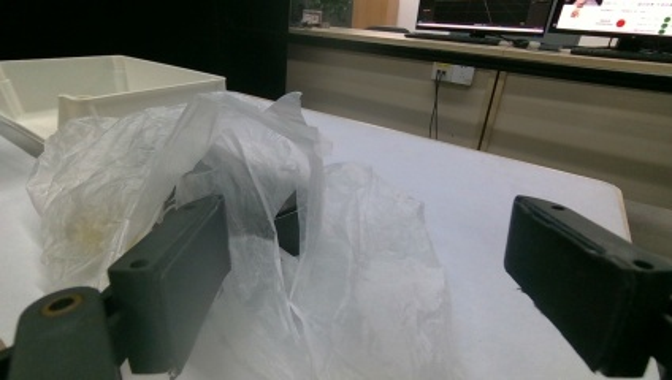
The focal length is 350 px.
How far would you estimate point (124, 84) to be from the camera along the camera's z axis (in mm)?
617

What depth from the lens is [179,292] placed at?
71 mm

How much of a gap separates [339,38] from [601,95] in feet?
3.403

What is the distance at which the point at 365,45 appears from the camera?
1.432m

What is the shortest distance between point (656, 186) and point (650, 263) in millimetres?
1693

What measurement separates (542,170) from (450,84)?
1156mm

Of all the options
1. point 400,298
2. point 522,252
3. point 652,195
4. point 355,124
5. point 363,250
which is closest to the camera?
point 522,252

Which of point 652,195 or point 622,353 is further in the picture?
point 652,195

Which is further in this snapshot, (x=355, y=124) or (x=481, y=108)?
(x=481, y=108)

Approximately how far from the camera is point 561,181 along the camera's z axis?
1.387 ft

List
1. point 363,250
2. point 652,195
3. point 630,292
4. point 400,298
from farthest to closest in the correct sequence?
1. point 652,195
2. point 363,250
3. point 400,298
4. point 630,292

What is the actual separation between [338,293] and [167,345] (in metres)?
0.184

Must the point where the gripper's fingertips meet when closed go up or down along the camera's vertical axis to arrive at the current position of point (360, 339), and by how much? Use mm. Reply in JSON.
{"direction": "down", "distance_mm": 86}

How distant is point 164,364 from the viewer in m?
0.068

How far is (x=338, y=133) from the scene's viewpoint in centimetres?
53.7

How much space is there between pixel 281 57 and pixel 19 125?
1230mm

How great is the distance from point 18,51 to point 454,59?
129.4 cm

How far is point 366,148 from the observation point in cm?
48.9

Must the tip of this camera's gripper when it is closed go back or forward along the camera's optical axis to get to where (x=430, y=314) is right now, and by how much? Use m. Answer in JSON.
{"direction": "forward", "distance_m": 0.119}

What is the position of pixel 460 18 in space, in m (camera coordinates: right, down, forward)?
(0.591, -0.810, 1.618)

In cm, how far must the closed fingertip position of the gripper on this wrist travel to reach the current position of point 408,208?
24.1

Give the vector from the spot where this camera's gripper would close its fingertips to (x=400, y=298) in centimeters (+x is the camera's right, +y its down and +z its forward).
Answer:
(3.7, 7.0, 12.9)

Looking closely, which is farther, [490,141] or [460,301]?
[490,141]

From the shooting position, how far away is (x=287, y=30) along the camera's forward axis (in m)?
1.474

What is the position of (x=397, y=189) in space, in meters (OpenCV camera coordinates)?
(0.068, 0.000, 0.383)

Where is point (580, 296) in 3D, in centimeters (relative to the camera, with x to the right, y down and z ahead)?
(5.3, 2.3, 7.4)

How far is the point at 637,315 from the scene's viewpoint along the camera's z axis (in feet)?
0.212
